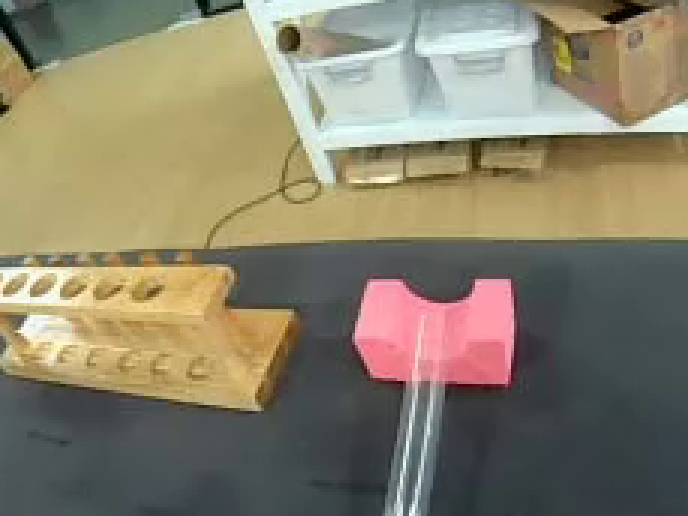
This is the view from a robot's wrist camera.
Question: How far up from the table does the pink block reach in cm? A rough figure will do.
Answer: 4 centimetres.

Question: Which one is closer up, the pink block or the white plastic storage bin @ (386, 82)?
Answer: The pink block.

